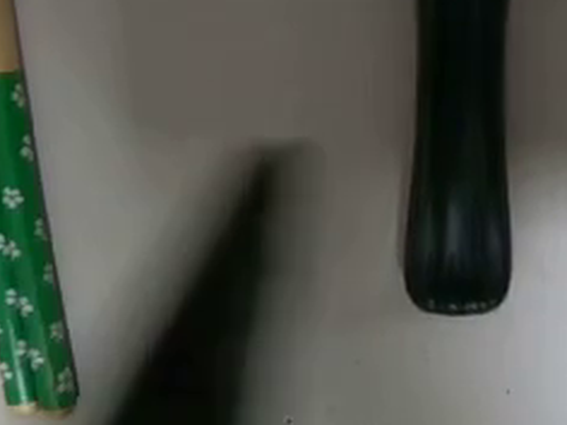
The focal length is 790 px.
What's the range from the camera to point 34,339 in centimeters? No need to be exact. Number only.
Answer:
19
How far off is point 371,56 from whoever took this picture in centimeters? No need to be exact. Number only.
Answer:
16
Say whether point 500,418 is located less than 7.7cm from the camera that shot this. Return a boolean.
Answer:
false
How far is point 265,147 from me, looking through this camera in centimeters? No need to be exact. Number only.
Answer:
17
